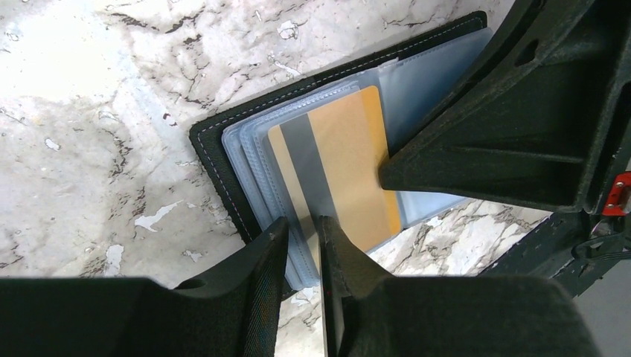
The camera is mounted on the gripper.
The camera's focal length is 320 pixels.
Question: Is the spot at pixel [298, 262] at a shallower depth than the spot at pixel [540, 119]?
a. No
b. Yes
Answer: a

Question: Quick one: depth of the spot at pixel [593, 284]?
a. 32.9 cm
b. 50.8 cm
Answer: a

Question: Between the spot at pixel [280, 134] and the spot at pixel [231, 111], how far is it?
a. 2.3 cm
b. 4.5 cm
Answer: a

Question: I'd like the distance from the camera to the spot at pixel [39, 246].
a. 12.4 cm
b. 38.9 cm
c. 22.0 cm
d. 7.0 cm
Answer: a

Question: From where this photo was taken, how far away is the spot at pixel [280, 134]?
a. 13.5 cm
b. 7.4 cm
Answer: a

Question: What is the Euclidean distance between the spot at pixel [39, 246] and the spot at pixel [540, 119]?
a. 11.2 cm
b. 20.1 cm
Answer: b

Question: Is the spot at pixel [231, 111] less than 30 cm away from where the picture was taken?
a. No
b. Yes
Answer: b

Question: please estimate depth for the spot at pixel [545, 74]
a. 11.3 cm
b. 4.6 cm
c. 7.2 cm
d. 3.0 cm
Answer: a

